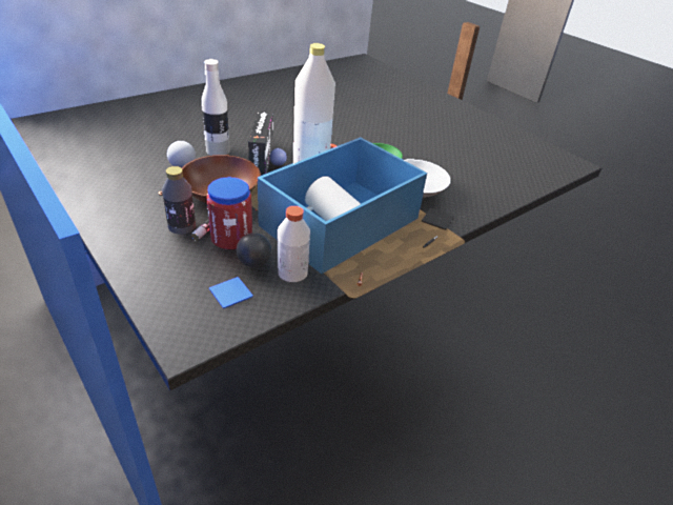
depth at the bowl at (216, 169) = 121.5 cm
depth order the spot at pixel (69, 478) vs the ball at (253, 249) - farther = the spot at pixel (69, 478)
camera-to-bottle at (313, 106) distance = 112.6 cm
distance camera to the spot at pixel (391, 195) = 102.8 cm
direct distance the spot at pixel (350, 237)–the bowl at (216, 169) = 41.7 cm
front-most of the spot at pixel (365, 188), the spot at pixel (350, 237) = the spot at pixel (350, 237)
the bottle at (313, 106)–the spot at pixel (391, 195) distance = 27.9 cm
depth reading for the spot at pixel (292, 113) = 154.8 cm
